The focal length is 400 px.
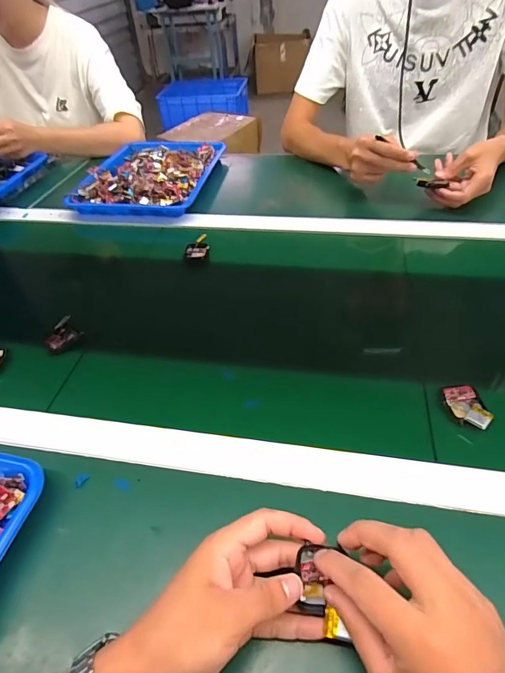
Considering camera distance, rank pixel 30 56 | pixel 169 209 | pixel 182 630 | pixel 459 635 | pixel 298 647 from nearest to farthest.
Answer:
1. pixel 459 635
2. pixel 182 630
3. pixel 298 647
4. pixel 169 209
5. pixel 30 56

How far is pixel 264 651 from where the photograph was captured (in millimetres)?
285

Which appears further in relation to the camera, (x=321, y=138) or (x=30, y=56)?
(x=30, y=56)

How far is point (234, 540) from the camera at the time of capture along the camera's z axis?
0.910ft

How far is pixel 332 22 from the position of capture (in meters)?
0.802

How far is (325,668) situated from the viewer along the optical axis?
0.909ft

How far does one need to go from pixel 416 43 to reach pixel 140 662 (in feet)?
3.215

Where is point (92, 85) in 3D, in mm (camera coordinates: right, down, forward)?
(-365, -572, 921)

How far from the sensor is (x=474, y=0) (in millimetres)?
711

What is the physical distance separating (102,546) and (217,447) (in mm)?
135

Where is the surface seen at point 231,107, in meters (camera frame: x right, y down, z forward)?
(-0.120, -1.340, 2.357)

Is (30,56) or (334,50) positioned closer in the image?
(334,50)

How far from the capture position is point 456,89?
0.799m

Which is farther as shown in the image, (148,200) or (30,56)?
(30,56)

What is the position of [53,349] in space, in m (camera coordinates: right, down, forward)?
(-0.249, 0.017, 0.504)

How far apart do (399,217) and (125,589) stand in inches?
27.41

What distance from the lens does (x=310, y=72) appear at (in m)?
0.842

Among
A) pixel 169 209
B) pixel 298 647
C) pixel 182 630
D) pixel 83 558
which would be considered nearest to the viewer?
pixel 182 630

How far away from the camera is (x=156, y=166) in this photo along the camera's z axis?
0.827 metres

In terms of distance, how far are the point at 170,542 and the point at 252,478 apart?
0.290 ft

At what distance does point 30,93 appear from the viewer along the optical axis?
3.129ft

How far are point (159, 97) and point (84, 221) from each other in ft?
6.728

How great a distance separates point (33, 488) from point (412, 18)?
932 mm
